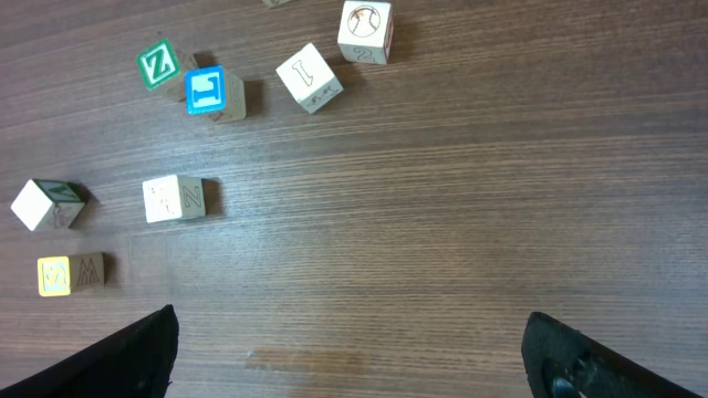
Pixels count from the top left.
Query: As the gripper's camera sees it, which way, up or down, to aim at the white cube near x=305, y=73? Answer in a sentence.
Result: In the wrist camera frame, the gripper points at the white cube near x=305, y=73 by going up.
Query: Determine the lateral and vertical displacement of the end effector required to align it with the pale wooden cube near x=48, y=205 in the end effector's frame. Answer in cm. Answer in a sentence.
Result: In gripper coordinates, pointing the fingers straight at the pale wooden cube near x=48, y=205 calls for a shift of 23.4 centimetres to the left and 4.7 centimetres down.
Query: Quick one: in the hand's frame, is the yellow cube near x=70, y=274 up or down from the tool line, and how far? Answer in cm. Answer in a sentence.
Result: The up/down move of the end effector in its own frame that lines it up with the yellow cube near x=70, y=274 is 9.3 centimetres down.
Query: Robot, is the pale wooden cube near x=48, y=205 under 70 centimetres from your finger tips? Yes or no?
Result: yes
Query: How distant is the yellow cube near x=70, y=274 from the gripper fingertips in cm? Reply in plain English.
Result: Distance from the fingertips to the yellow cube near x=70, y=274: 27.5 centimetres.
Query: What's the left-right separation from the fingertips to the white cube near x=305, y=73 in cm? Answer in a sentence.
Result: Lining my fingers up with the white cube near x=305, y=73 takes a sideways move of 3.0 centimetres to the left.
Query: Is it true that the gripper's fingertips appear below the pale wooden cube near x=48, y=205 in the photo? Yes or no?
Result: Yes.
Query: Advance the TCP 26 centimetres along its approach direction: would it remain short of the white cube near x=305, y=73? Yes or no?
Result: no
